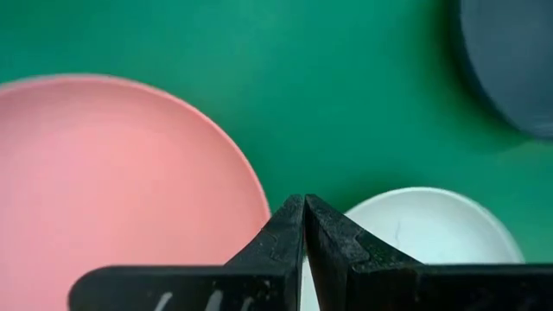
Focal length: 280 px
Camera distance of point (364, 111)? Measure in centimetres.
Depth: 22.6 centimetres.
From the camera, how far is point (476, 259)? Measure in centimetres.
Its depth is about 22.9 centimetres.
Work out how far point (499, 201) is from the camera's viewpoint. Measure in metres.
0.256 metres.
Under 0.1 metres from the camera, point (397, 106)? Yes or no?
No
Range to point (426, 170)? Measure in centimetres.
Approximately 23.8 centimetres.
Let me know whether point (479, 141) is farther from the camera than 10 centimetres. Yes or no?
Yes
